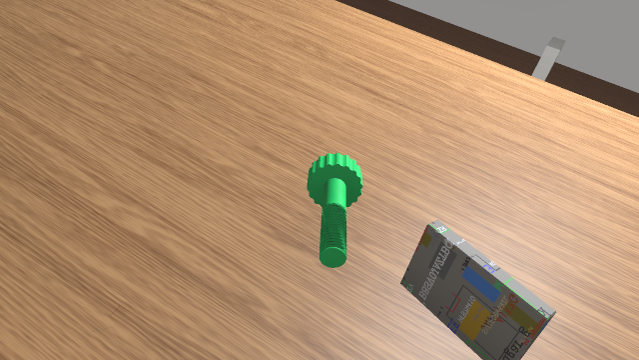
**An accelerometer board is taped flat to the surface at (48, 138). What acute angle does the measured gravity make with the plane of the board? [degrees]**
90°.

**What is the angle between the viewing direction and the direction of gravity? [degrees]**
57°.

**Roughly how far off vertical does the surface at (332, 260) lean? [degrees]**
0°.

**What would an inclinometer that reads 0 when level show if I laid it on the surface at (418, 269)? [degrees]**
90°.

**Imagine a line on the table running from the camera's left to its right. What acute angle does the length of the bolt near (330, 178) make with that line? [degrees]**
88°.

